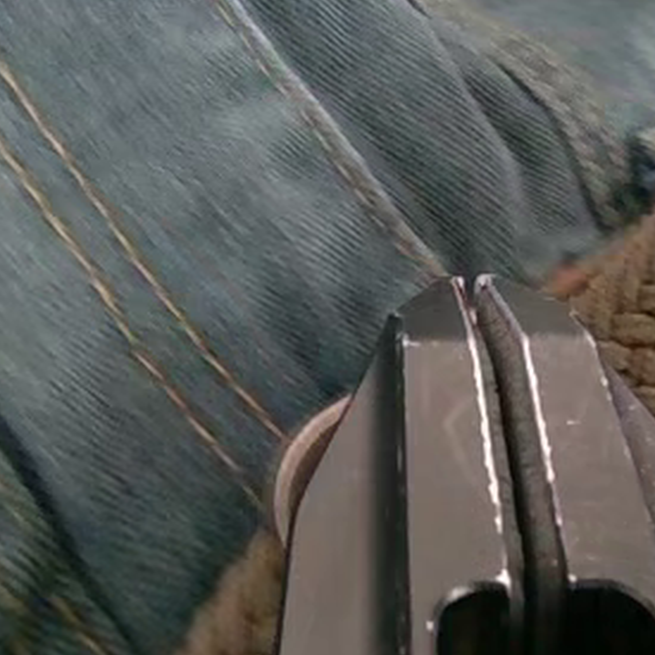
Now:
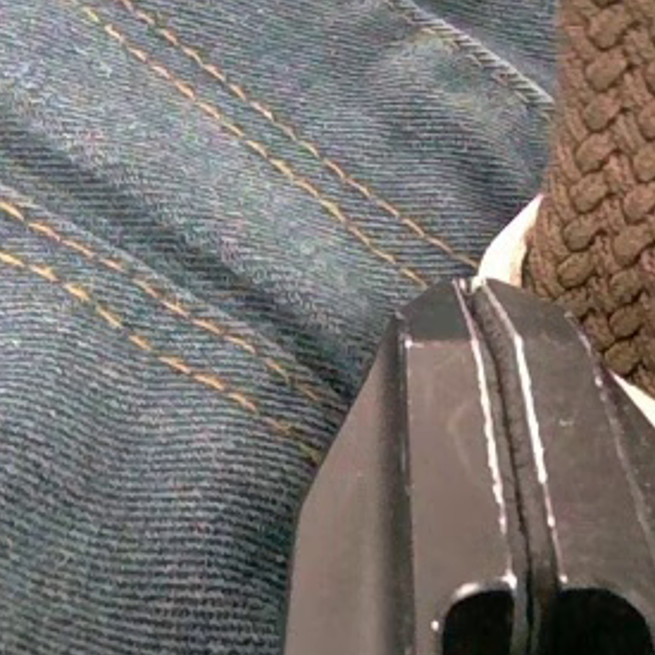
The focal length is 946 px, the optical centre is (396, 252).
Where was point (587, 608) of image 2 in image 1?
on the gripper
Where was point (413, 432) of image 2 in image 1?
on the gripper
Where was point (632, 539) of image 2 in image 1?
on the gripper
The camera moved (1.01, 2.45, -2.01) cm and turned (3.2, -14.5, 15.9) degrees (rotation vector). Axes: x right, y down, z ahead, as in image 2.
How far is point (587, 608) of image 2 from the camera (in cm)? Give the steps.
In image 1: it moves with the camera, so can't triangulate
Depth ≈ 5.9 cm
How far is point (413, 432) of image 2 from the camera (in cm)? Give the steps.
In image 1: it moves with the camera, so can't triangulate
Depth ≈ 6.7 cm
